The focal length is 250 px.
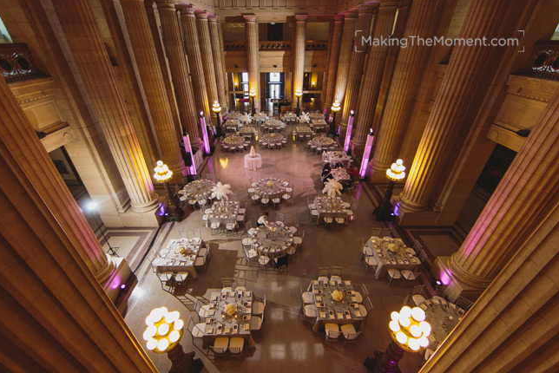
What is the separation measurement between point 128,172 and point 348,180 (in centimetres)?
973

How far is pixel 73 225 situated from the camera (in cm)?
648

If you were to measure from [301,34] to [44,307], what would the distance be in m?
23.1

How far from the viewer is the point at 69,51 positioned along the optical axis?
734 cm

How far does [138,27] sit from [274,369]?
40.6 ft

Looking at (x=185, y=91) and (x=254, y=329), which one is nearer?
(x=254, y=329)

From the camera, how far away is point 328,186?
11582 millimetres

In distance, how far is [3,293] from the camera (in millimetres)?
2189

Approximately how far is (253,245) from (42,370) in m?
6.41

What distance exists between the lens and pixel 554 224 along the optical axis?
2.67m

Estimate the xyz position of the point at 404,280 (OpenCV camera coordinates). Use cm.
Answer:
(412, 309, 832)

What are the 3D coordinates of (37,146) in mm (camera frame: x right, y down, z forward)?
(-5216, -871, 5459)

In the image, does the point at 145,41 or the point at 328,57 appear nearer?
the point at 145,41

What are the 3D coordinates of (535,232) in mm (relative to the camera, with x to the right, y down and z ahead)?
(2814, 501, 2794)

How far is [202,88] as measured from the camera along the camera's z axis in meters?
17.1

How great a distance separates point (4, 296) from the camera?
2.20 meters

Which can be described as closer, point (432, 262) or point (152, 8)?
point (432, 262)

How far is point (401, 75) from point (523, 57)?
442 cm

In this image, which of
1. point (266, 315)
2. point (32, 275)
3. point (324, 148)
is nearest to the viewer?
point (32, 275)

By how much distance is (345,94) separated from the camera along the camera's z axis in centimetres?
1931

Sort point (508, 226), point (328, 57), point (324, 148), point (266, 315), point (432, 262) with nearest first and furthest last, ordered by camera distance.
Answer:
point (508, 226)
point (266, 315)
point (432, 262)
point (324, 148)
point (328, 57)

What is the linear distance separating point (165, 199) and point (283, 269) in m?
6.24

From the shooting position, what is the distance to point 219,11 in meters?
19.7
